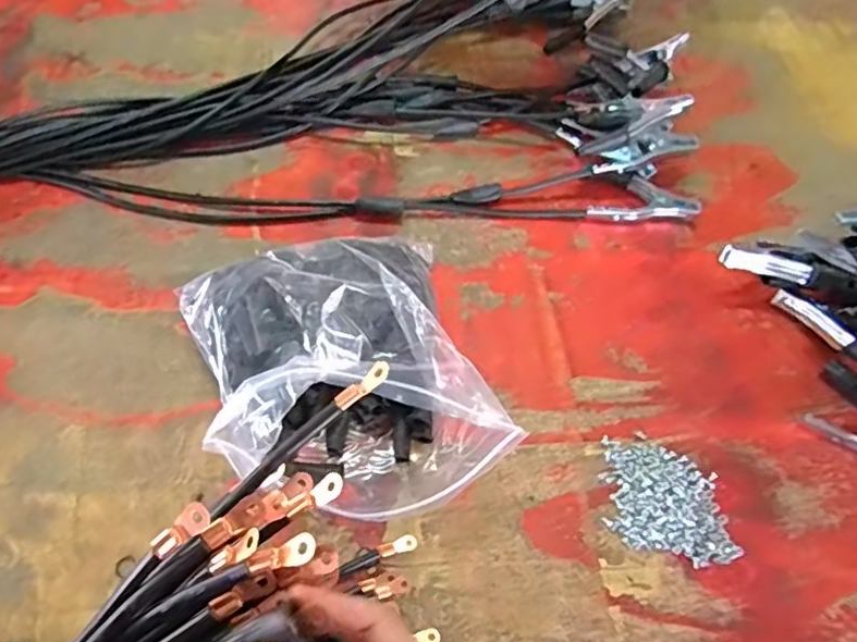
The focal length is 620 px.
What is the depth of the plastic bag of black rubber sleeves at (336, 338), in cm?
62.0
